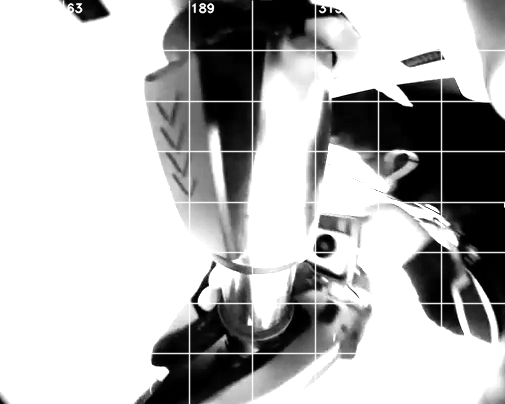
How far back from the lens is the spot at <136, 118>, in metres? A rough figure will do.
0.30
